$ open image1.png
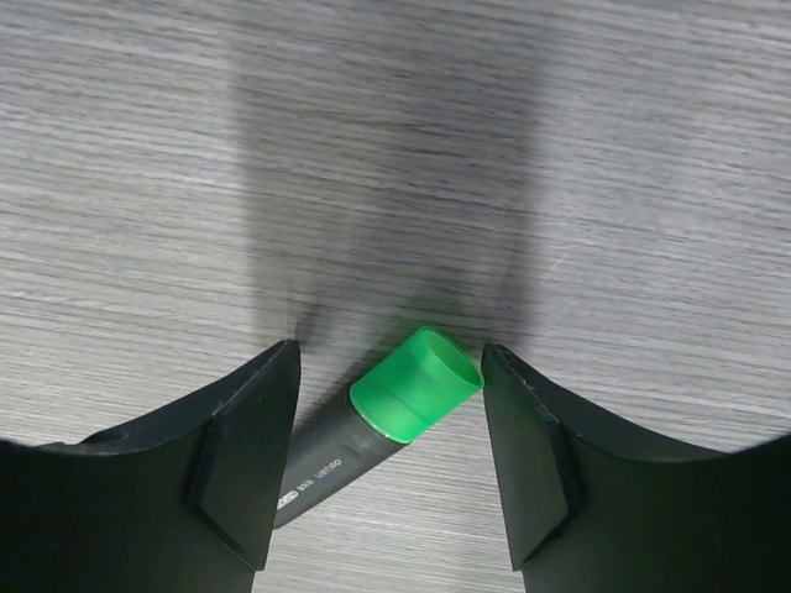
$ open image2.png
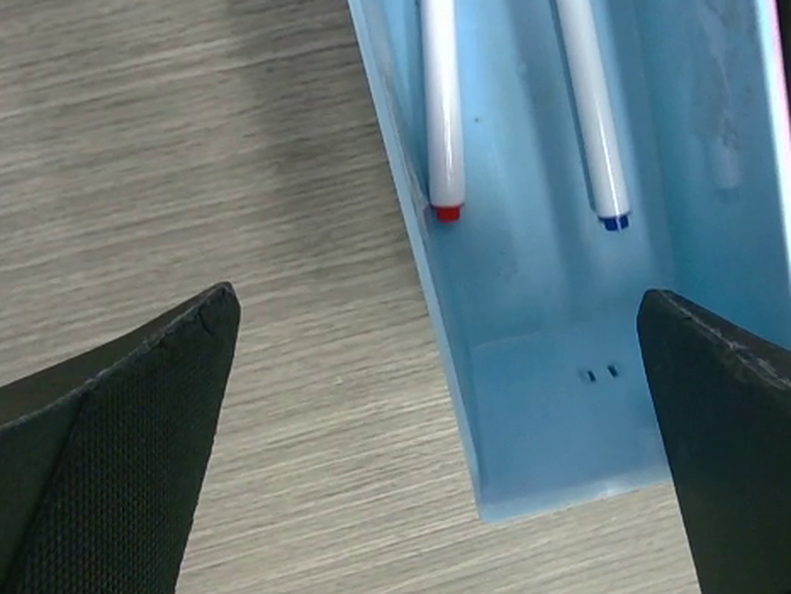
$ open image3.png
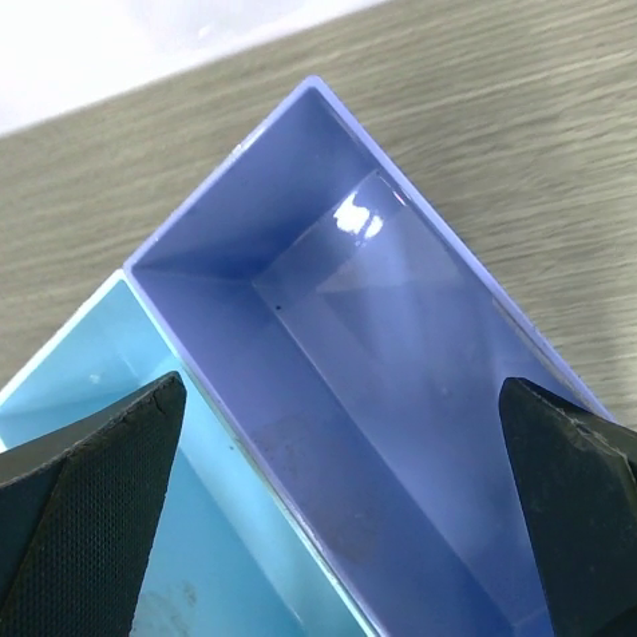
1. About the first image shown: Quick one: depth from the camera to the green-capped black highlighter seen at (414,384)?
5.4 in
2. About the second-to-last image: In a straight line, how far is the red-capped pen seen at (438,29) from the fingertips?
3.0 in
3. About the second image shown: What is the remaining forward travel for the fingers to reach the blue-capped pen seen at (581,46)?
2.8 in
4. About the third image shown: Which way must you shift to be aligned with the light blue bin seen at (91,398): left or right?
left
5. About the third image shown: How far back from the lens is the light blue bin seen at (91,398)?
7.8 in
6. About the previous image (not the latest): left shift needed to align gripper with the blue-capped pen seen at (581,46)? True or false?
false
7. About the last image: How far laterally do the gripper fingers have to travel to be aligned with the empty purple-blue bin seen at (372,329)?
right 0.3 in
